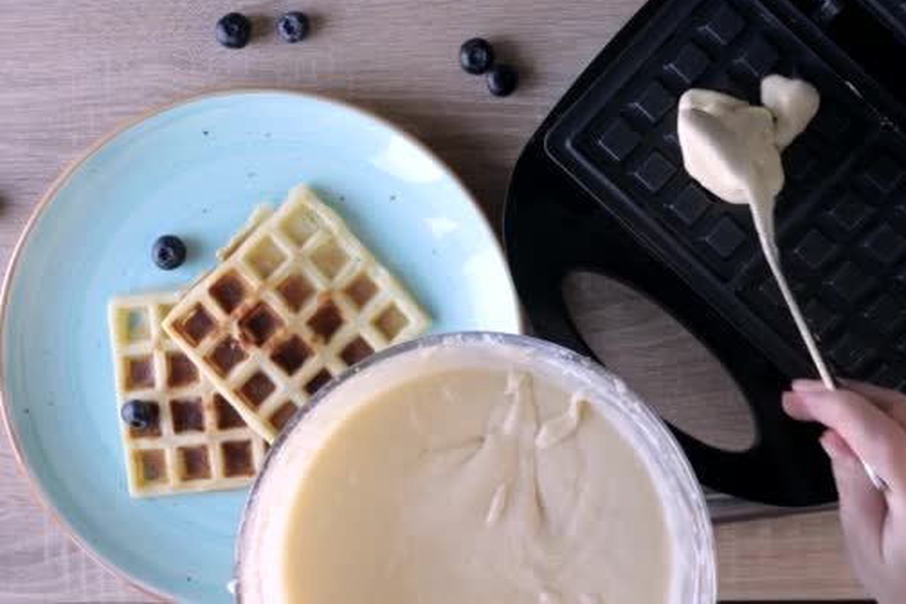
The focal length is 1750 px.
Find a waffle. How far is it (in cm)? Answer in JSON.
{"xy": [290, 312], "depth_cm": 84.2}
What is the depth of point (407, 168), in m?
0.830
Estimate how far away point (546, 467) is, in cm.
70.3
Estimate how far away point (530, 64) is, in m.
0.842
